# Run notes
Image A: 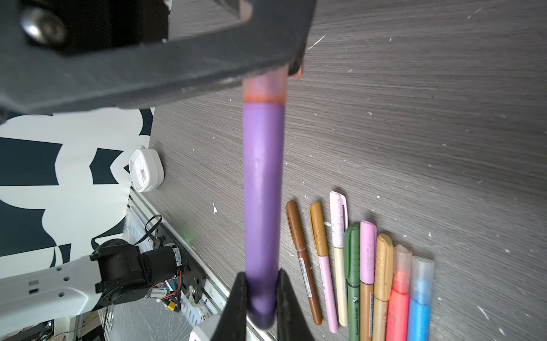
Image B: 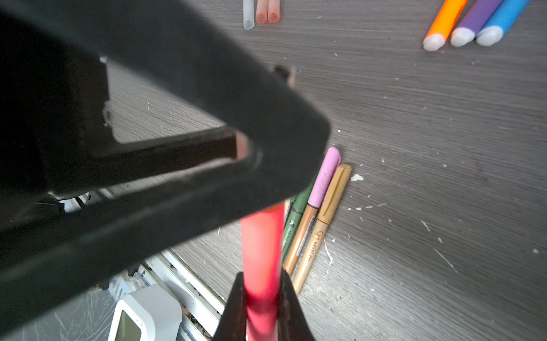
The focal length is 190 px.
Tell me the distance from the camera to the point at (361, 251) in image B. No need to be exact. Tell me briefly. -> Close to 179 millimeters.
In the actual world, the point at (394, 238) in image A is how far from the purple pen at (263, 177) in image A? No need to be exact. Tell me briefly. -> Around 188 millimeters.
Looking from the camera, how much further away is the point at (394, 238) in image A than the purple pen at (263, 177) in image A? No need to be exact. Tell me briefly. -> That's about 121 millimeters.
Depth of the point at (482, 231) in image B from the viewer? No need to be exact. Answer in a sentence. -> The point at (482, 231) in image B sits about 147 millimeters away.
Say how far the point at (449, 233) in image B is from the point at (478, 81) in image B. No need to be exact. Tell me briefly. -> The distance is about 120 millimeters.
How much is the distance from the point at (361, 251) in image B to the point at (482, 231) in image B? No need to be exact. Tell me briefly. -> About 88 millimeters apart.
